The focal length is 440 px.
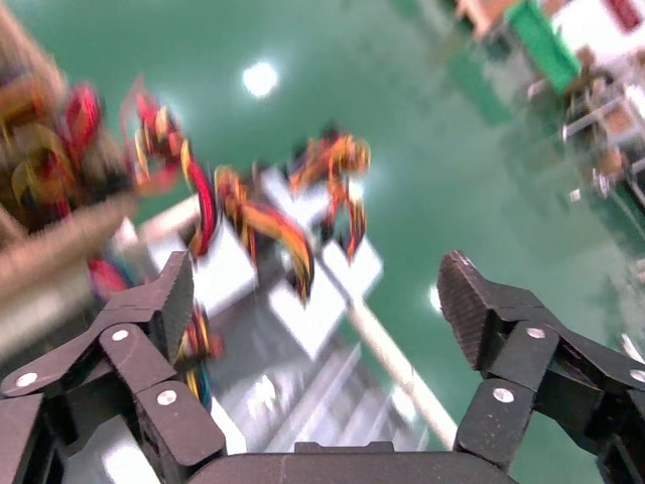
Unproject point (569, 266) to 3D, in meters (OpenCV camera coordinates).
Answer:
(1.191, 0.121, 2.222)

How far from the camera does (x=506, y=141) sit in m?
2.383

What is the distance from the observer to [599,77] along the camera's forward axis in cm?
302.1

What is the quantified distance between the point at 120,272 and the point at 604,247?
117.55 inches

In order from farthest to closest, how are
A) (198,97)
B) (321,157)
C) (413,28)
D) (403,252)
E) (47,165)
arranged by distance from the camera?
1. (413,28)
2. (403,252)
3. (198,97)
4. (321,157)
5. (47,165)

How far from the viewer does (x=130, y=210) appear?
1.093ft

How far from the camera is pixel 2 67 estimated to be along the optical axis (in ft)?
1.093

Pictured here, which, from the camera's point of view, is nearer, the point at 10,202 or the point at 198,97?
the point at 10,202

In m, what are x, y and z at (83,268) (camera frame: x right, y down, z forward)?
(-0.195, 0.022, 0.342)

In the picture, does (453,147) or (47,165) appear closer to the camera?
(47,165)

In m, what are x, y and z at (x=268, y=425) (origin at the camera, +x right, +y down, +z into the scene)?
(-0.056, 0.187, 0.442)

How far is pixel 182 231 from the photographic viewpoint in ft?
1.152

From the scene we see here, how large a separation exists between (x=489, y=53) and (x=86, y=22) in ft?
8.520

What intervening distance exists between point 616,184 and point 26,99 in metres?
3.599

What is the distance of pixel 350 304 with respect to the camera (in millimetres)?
409

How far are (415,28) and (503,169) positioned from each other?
0.820 meters

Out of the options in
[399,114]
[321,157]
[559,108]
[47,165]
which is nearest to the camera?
[47,165]

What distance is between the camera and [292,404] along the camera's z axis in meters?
0.469

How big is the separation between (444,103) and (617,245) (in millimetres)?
1654

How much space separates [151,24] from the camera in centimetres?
105.4

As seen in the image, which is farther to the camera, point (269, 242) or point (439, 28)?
point (439, 28)

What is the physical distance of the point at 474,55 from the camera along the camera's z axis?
2662 millimetres

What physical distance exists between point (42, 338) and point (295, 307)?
21.6 centimetres
